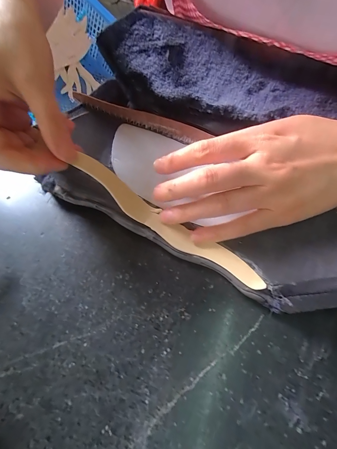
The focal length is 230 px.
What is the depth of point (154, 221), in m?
0.176
